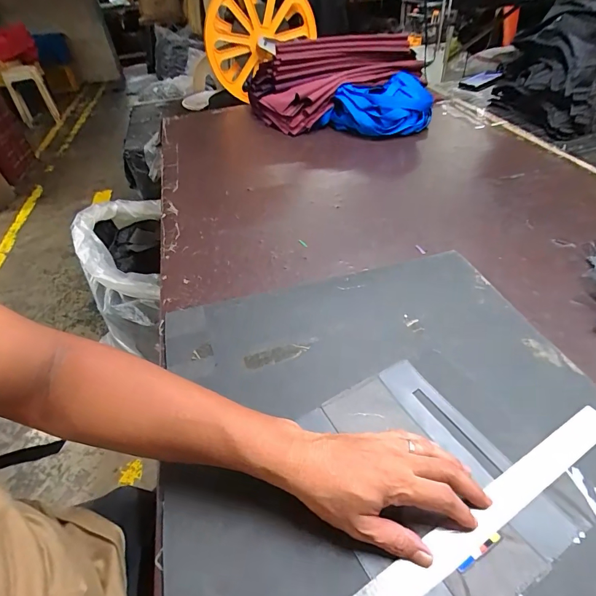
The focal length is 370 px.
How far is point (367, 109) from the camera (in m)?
0.953
